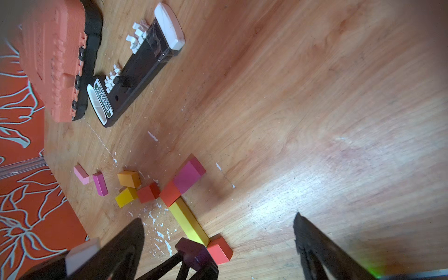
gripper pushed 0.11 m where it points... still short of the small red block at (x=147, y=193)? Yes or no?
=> Yes
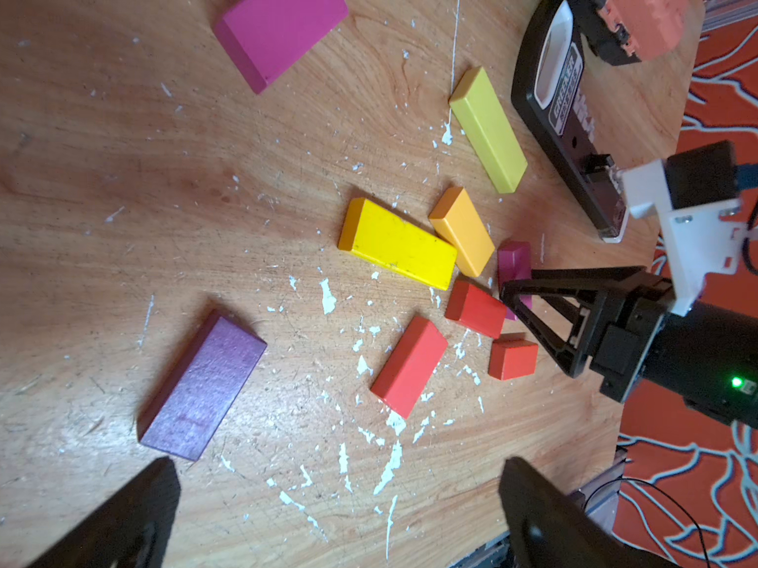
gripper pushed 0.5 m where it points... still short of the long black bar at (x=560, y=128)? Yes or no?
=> No
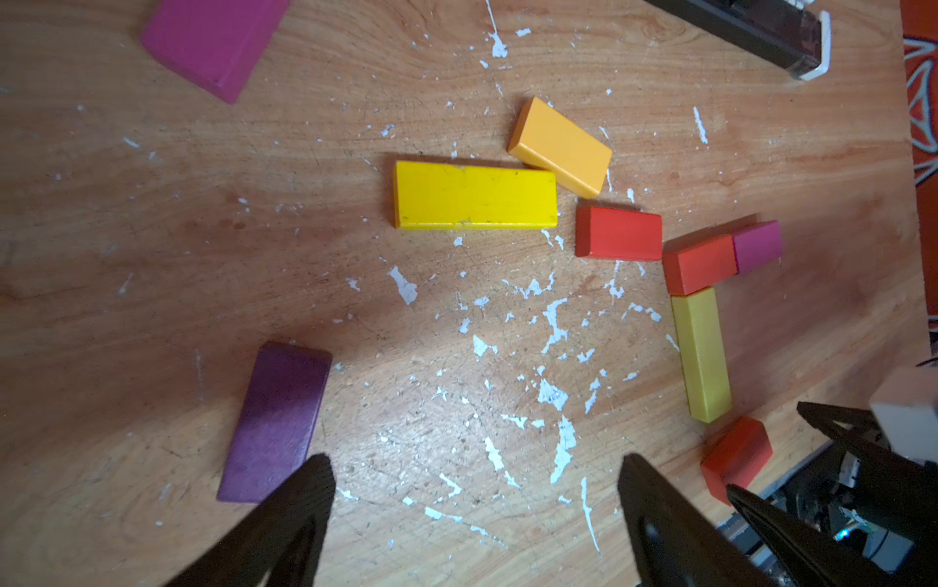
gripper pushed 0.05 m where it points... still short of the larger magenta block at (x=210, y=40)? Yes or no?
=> Yes
